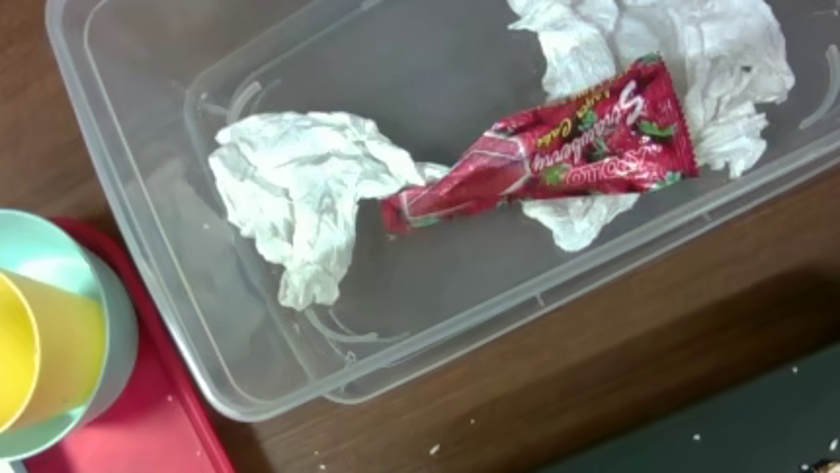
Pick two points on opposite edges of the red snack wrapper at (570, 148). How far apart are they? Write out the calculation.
Actual span ~ 13.3 cm
Opposite edges: (383, 208), (681, 113)
Apparent span = sqrt((681 - 383)**2 + (208 - 113)**2) = 313 px
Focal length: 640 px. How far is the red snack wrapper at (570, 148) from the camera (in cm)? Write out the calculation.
Depth = focal length * actual span / apparent span = 640 * 13.3 / 313 = 27.2 cm
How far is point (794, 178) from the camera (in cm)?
28.6
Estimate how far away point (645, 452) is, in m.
0.29
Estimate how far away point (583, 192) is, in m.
0.28
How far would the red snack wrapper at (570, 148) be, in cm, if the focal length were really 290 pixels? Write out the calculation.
Depth = focal length * actual span / apparent span = 290 * 13.3 / 313 = 12.3 cm
